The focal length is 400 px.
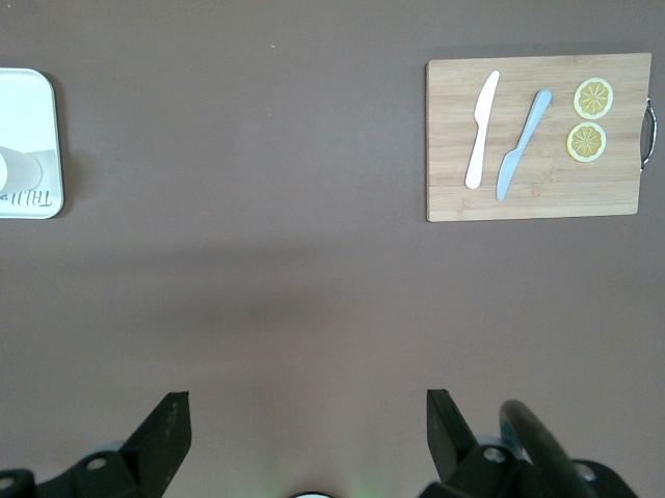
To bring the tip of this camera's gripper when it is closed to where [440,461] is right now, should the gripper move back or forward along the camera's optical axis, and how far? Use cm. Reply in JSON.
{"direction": "back", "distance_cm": 3.6}

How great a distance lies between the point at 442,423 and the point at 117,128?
2.141 ft

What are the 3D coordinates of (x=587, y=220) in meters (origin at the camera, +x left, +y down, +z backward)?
(-0.406, -0.049, -0.641)

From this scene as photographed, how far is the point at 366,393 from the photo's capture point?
26.80 inches

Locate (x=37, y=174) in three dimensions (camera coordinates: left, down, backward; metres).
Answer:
(0.457, -0.117, -0.612)

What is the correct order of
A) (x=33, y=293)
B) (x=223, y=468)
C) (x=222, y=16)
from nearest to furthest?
1. (x=222, y=16)
2. (x=33, y=293)
3. (x=223, y=468)

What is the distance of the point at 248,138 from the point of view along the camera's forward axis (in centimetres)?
61.5

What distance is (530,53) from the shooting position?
23.65 inches

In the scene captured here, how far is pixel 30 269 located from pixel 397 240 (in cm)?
59.1

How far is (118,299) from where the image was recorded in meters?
0.651

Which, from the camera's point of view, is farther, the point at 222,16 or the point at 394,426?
the point at 394,426

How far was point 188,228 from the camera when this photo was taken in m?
0.634

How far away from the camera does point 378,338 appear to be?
666 mm

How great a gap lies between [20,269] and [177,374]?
30.1 cm

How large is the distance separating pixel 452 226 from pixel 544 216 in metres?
0.145

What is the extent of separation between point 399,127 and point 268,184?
22.0 centimetres

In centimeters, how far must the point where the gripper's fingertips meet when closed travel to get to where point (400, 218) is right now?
49.9

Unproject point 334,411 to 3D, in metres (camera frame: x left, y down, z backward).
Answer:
(0.001, 0.275, -0.685)

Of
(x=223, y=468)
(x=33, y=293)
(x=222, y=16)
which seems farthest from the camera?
(x=223, y=468)

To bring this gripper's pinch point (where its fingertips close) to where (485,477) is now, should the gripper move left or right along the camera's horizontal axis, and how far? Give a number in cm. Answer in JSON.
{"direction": "right", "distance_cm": 4.7}

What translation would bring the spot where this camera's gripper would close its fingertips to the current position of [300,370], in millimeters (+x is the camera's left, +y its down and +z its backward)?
(46, 142, -509)

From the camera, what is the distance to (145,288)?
648 mm

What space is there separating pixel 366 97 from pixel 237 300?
378mm

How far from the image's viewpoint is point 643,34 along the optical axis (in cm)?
59.8

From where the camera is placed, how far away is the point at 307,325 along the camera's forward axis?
0.661 m

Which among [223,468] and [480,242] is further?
[223,468]

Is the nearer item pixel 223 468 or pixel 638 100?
pixel 638 100
